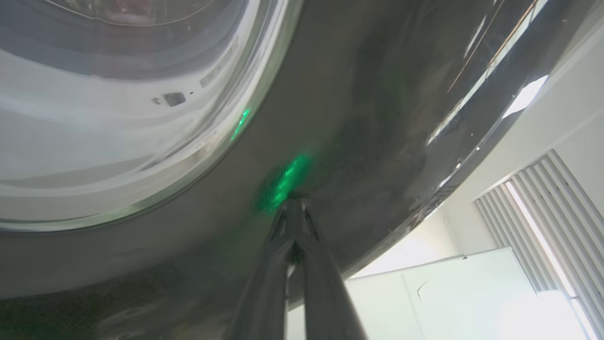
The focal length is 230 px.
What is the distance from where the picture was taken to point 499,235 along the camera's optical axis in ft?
6.423

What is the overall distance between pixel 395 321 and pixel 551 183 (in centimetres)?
155.2

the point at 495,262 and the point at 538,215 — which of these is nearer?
the point at 495,262

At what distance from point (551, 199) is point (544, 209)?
0.327 ft

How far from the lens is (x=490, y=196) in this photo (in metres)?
2.053

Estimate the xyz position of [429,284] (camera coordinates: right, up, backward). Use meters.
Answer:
(0.694, -0.667, -1.245)

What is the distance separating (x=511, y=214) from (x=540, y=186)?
0.330 metres

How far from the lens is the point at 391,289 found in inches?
49.16

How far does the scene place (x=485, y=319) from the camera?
3.794 feet

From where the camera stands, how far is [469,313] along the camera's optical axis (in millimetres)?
1172

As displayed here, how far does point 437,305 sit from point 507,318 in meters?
0.376

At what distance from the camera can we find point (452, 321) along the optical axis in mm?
1159

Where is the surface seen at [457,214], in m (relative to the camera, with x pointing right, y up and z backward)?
(1.613, -0.530, -2.375)

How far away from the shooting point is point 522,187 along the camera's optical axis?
180.7cm

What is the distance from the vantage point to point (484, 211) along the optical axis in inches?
82.81

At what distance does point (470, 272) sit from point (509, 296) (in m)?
0.232

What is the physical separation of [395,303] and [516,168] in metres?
1.512

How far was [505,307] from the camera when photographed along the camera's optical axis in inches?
46.39

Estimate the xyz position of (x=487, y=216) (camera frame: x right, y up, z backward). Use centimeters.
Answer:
(170.1, -49.0, -207.7)
